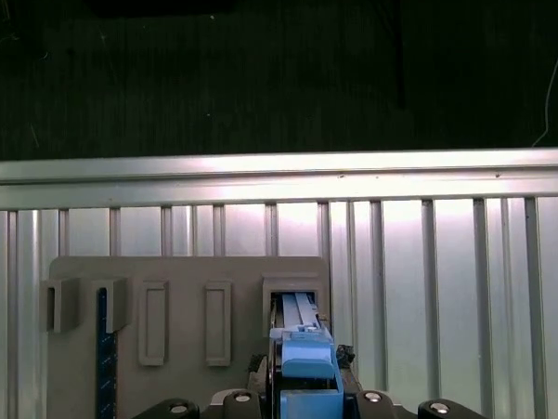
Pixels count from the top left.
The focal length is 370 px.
From the camera, how far is the blue bracket at (306, 383)? Measure in millimeters. A rough figure will do.
Answer:
Around 122 mm
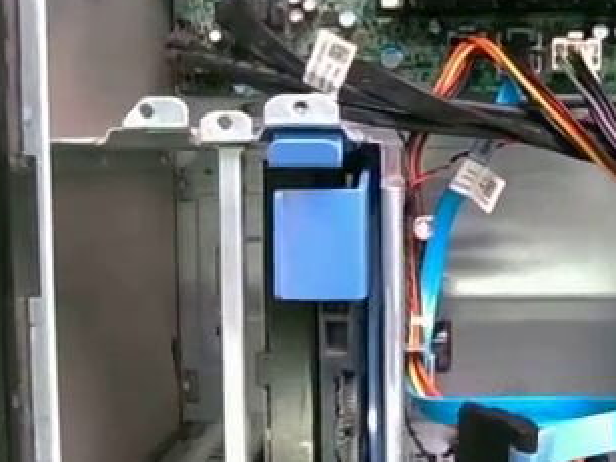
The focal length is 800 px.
From the camera, how far is the disk at (318, 318)? Measure in millimeters. A rough figure will do.
Answer:
Around 194 mm
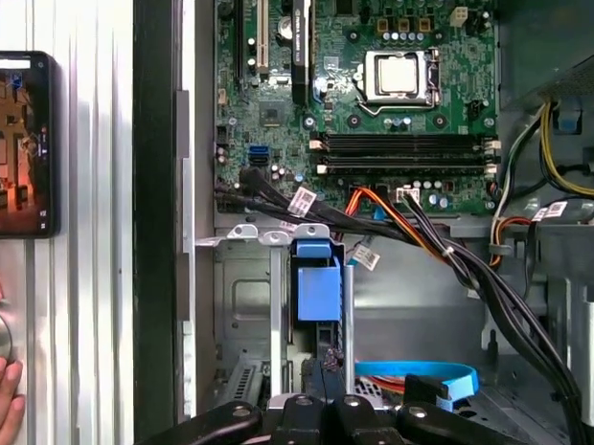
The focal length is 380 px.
From the camera, how far is the phone at (21, 144)? Measure in millimeters. A rough figure will do.
Answer:
Around 333 mm
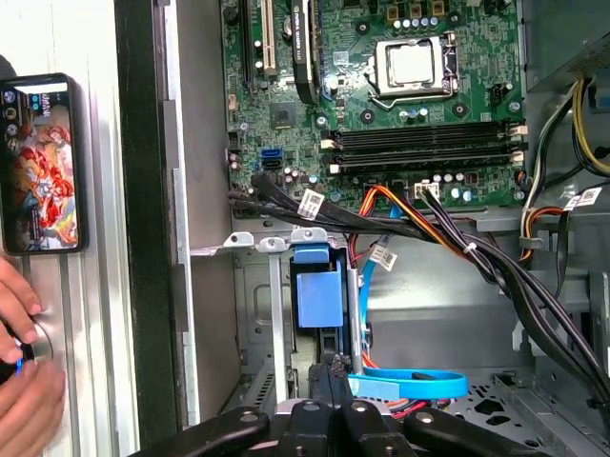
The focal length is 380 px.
From the camera, how far is the phone at (43, 161)? Measure in millimeters. A rough figure will do.
Answer:
Around 346 mm
